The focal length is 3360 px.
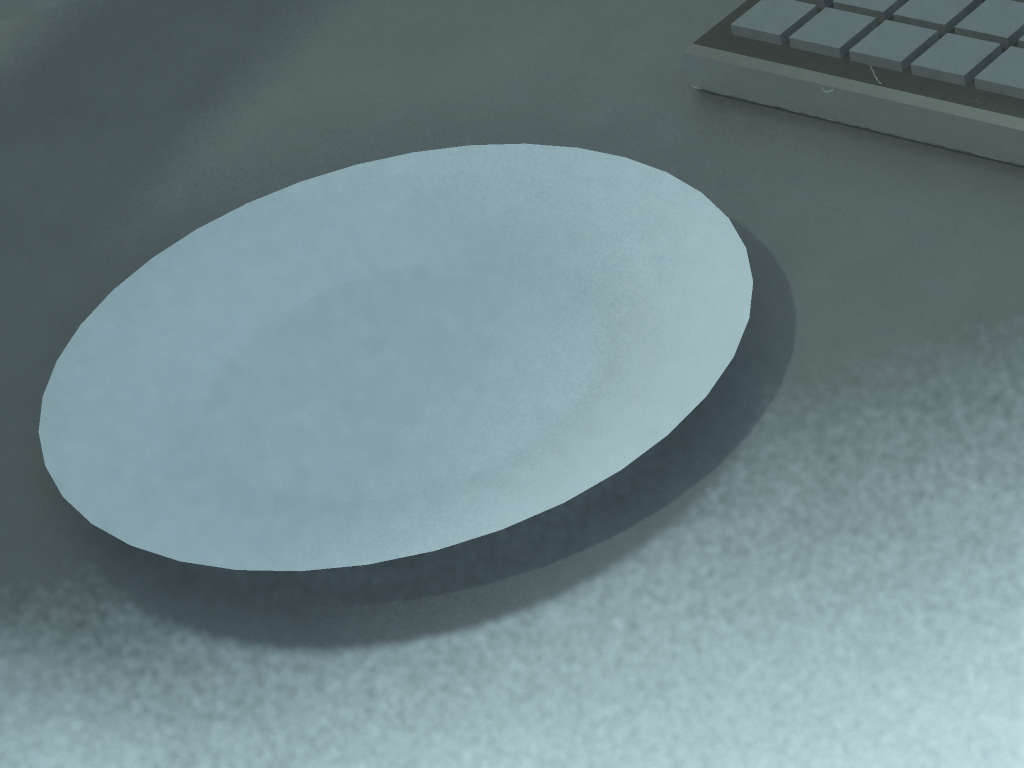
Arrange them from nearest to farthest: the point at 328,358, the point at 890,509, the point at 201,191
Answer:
1. the point at 890,509
2. the point at 328,358
3. the point at 201,191

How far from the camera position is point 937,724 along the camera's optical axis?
0.653m

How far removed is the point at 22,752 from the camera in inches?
27.87

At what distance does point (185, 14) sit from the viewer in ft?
3.198

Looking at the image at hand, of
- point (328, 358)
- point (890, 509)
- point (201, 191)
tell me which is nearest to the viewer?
point (890, 509)

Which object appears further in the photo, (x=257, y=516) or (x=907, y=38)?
(x=907, y=38)

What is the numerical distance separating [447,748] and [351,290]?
6.90 inches

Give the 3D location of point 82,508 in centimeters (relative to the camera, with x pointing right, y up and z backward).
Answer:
(-9.6, -2.8, -75.2)

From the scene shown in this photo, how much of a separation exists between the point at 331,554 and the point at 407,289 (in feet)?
0.382

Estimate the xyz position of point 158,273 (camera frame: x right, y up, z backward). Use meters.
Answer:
(-0.087, 0.027, -0.830)

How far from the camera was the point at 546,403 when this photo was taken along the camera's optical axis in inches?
30.11

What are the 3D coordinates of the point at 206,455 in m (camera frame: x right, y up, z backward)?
(-0.070, -0.016, -0.776)

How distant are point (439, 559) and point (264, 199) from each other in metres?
0.151

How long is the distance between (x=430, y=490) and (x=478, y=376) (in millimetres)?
44

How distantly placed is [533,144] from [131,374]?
0.392 ft

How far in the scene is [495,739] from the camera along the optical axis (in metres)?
0.678

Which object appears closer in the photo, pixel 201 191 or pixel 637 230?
pixel 637 230

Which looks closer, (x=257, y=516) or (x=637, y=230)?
(x=257, y=516)

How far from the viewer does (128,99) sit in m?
0.939

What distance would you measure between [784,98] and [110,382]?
0.187m

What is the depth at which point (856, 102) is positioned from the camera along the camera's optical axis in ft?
2.739

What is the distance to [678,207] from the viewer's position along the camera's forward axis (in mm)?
804

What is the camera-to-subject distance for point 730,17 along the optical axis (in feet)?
2.867
